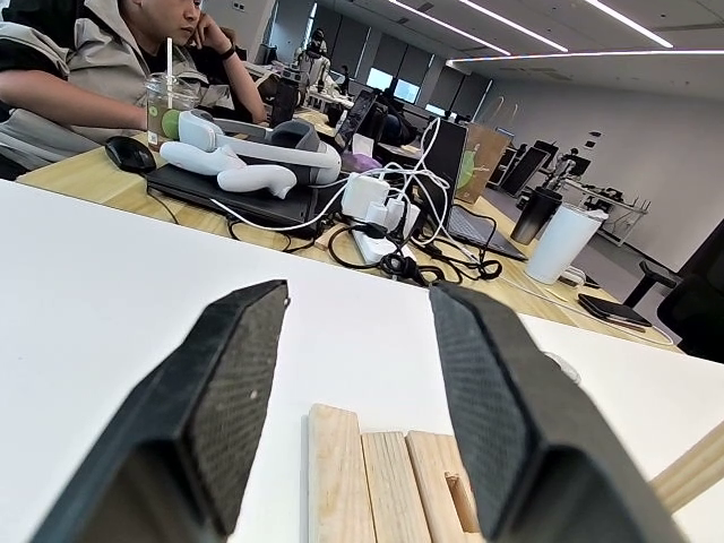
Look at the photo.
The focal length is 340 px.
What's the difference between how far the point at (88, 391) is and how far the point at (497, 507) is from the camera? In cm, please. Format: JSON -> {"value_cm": 16.8}
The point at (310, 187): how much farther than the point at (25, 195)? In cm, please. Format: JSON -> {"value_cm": 30.4}
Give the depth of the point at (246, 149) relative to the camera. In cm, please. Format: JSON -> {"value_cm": 57.4}
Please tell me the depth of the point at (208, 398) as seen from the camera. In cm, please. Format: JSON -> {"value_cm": 5.7}
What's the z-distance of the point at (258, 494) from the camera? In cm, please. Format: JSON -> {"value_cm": 21.1}
